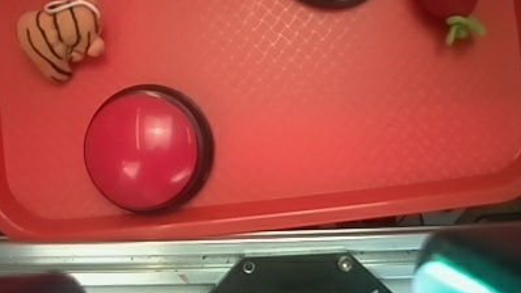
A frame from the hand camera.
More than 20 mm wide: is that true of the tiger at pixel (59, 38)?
yes
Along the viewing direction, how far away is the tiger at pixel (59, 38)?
approx. 10.8 in
